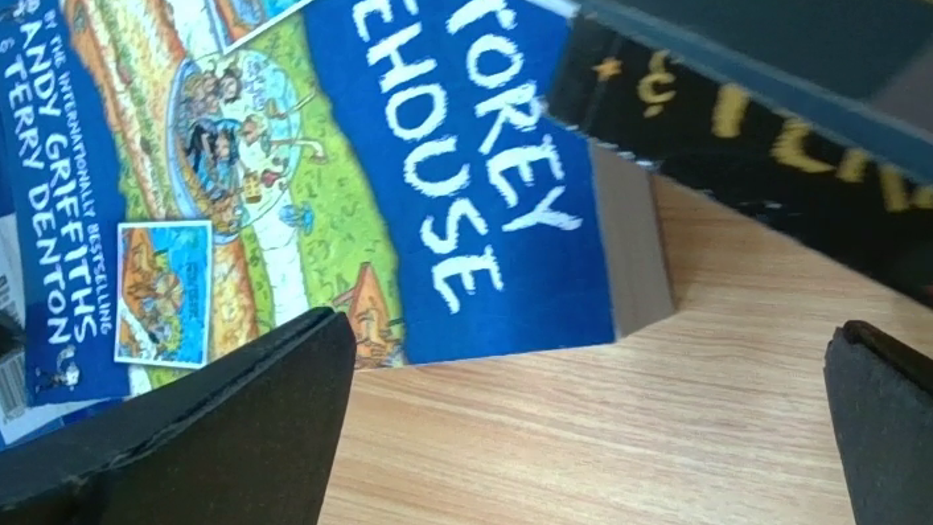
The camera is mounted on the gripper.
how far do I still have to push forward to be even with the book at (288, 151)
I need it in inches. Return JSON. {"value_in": 2.5}
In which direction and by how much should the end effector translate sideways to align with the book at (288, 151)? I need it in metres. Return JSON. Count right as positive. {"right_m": -0.071}
